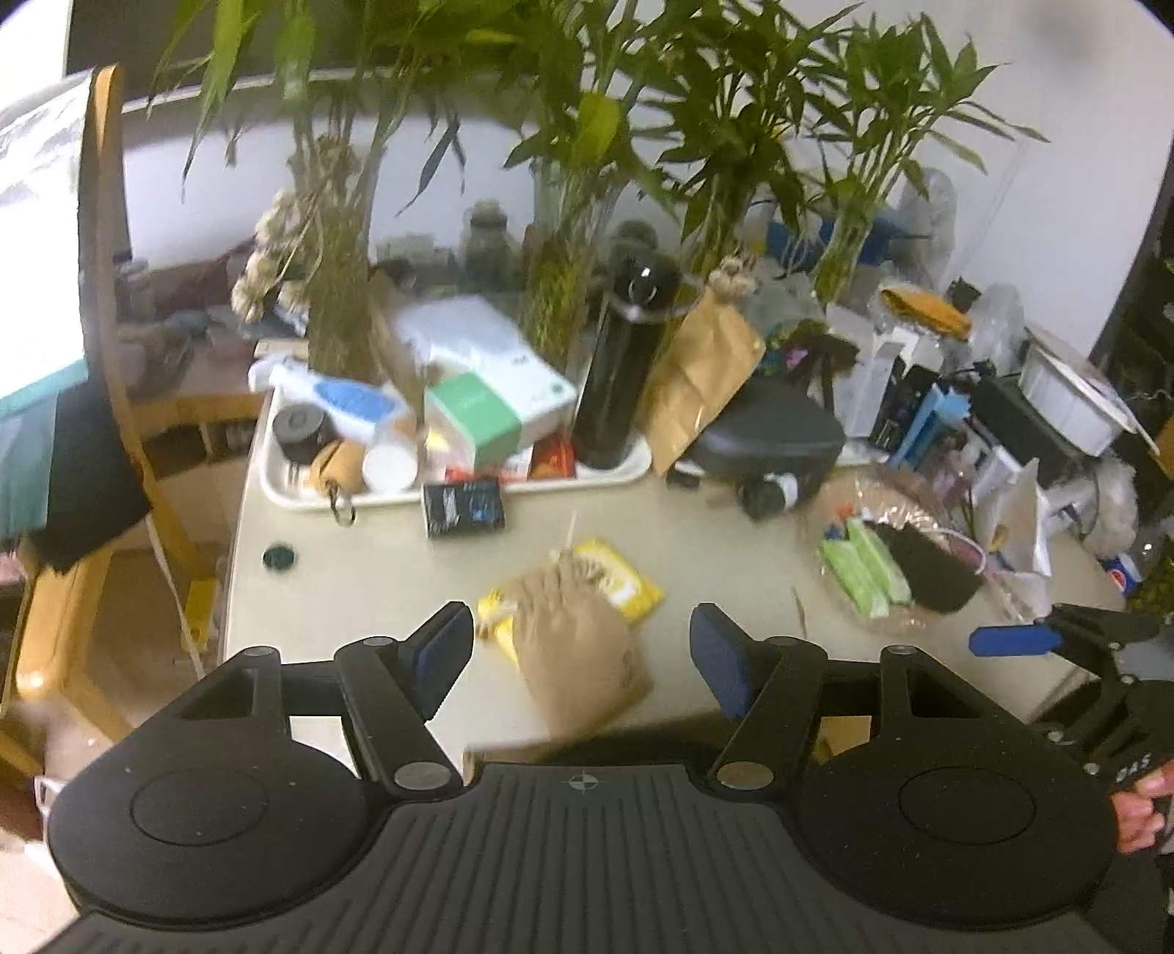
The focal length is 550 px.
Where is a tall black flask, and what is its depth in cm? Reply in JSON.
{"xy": [624, 368], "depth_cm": 53.1}
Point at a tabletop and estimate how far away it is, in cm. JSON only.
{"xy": [353, 580], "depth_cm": 44.4}
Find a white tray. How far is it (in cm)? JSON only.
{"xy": [403, 498], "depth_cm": 50.2}
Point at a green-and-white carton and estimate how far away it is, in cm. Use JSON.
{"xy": [492, 404], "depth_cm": 52.0}
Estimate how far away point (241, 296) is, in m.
0.293
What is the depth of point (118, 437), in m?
0.487
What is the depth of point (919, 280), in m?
1.145
